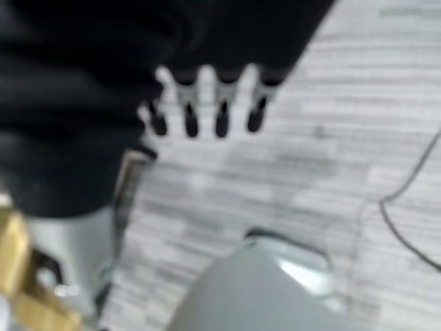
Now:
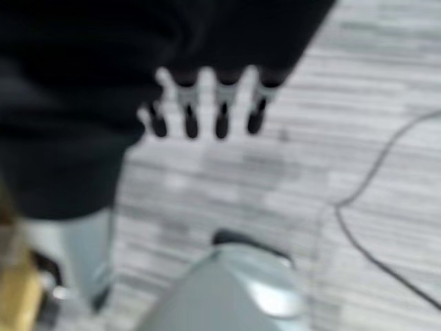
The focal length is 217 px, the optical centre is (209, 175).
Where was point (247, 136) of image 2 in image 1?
[279, 133]
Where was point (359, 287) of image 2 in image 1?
[403, 288]
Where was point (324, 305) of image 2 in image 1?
[365, 306]
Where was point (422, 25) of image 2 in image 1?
out of view
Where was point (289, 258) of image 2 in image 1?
[326, 257]
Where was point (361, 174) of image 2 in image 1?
[405, 170]
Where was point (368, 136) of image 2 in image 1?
[413, 128]
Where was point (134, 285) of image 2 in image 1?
[172, 278]
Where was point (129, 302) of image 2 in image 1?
[168, 294]
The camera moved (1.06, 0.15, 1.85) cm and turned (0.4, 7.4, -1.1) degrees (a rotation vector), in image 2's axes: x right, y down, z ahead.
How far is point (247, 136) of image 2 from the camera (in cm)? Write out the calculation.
Match in image 1: (279, 133)
Lens distortion: small
With the camera's turn undone = (279, 133) rotated by (-0.4, -7.4, 1.1) degrees = (250, 137)
Parallax in x = 250 − 247 = 3 px, too small to triangulate
Depth ≈ 62.8 cm
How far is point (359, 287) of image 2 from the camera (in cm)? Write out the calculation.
Match in image 1: (403, 288)
Lens distortion: small
With the camera's turn undone = (403, 288) rotated by (-0.4, -7.4, 1.1) degrees = (356, 282)
Parallax in y = 282 − 287 = -5 px, too small to triangulate
Depth ≈ 48.7 cm
